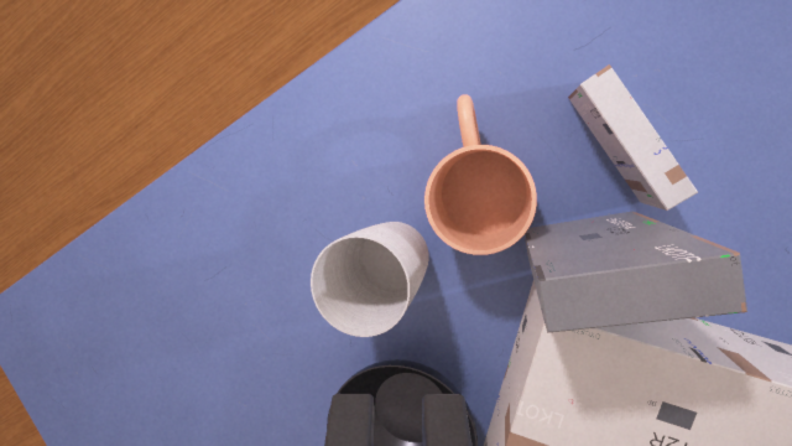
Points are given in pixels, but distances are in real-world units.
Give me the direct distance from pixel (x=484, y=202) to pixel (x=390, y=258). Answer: 8.9 cm
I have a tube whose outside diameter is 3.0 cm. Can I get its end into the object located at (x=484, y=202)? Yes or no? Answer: Yes
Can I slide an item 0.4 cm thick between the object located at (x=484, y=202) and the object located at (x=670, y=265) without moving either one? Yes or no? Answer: Yes
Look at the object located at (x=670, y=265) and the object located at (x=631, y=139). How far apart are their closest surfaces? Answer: 0.8 cm
